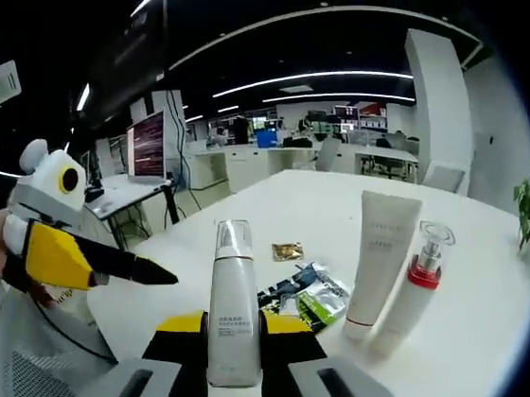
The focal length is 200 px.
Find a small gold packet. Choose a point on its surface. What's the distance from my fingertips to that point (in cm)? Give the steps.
Where the fingertips would meet: pixel (252, 307), depth ≈ 12.8 cm
Small gold packet: pixel (288, 250), depth ≈ 41.7 cm
Forward = object depth - fingertip depth = 41.7 - 12.8 = 28.9 cm
Right of the fingertips ≈ 10.0 cm
Down from the fingertips ≈ -0.2 cm
Distance = √(forward² + right² + down²) = √(28.9² + 10.0² + (-0.2)²) = 30.6 cm
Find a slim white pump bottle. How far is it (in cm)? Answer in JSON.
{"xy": [234, 315], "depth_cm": 10.1}
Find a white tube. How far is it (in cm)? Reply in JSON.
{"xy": [377, 266], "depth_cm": 15.8}
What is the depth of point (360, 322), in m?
0.189
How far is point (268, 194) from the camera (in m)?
0.785
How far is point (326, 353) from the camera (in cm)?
19.7
